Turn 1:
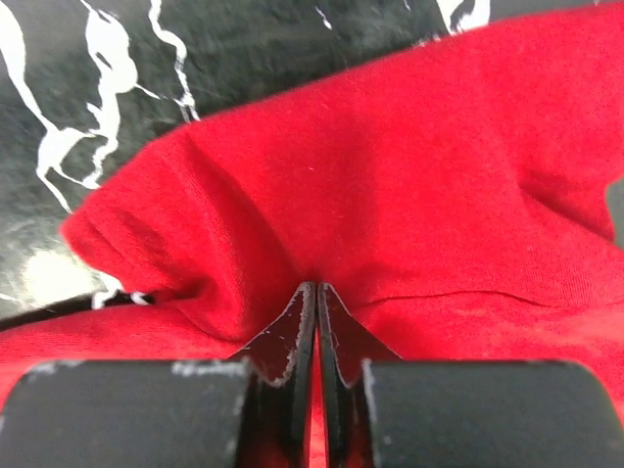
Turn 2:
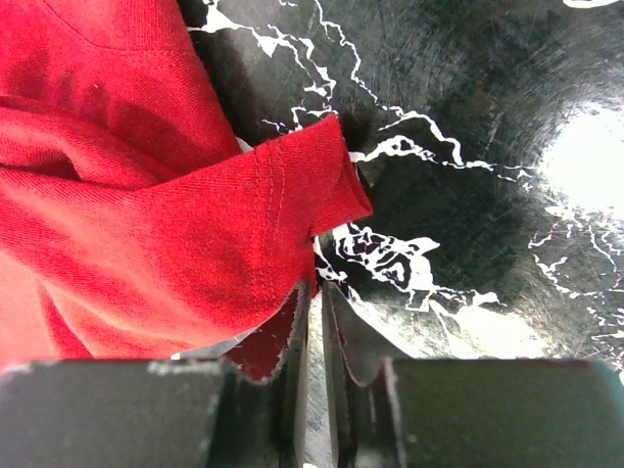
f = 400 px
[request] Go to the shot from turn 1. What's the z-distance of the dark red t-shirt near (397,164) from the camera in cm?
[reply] That's 12.8cm.
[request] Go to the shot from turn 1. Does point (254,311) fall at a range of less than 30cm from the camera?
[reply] Yes
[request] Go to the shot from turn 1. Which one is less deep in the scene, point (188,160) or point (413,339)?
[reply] It's point (188,160).
